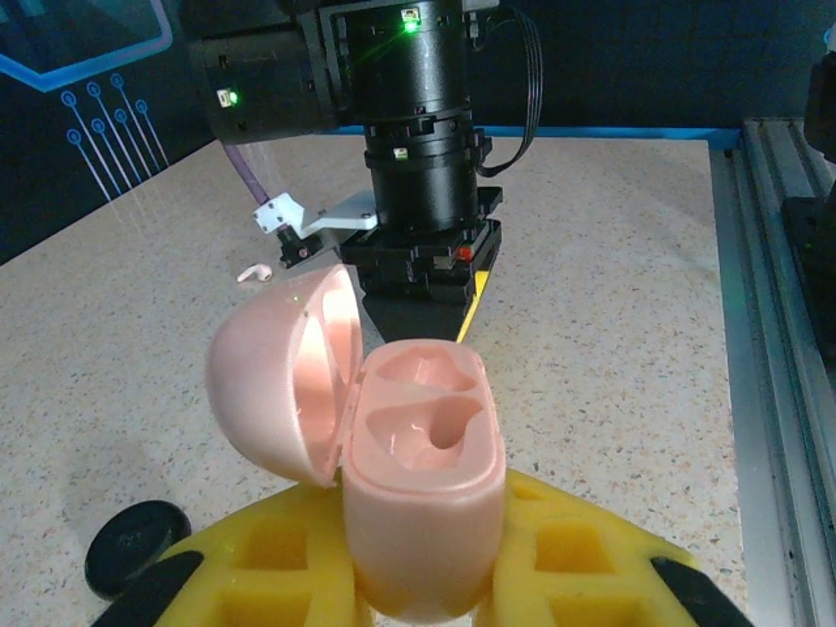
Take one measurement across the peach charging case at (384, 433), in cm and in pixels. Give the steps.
Real span ≈ 4.7 cm
Edge pixels: (261, 292), (494, 560)
Apparent span = √((494 - 261)² + (560 - 292)²) = 355 px
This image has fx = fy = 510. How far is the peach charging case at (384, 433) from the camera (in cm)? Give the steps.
Distance from the camera = focal length × real span / apparent span = 510 × 4.7 / 355 = 6.8 cm
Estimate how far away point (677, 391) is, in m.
0.301
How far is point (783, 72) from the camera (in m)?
0.556
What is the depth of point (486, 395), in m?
0.073
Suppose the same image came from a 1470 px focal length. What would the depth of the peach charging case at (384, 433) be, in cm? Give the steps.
Distance from the camera = focal length × real span / apparent span = 1470 × 4.7 / 355 = 19.5 cm
